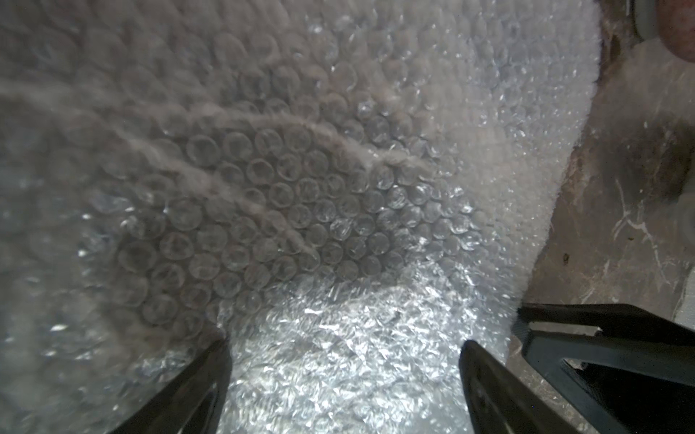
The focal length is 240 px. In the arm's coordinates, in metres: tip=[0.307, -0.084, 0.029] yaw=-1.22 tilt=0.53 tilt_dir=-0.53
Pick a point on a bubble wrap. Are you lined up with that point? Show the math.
Bubble wrap: at (281, 177)
Going straight down, the gripper lands at: (326, 327)
Offset right in the picture ≈ -0.019 m
Offset up in the picture ≈ 0.065 m
Picture right, in the arm's axes = (cos(yaw), sin(yaw)) = (cos(-1.22), sin(-1.22)) = (0.344, -0.939)
Picture up, in the arm's axes = (-sin(yaw), cos(yaw)) = (0.939, 0.344)
Move = offset right * picture right + offset up * picture up = -0.019 * (0.344, -0.939) + 0.065 * (0.939, 0.344) = (0.054, 0.040) m
Target = tip + move = (0.307, -0.084) + (0.054, 0.040) = (0.361, -0.044) m
Length of the move = sqrt(0.054^2 + 0.040^2) = 0.067 m
Lined up (within 0.02 m)? 0.067 >= 0.02, so no
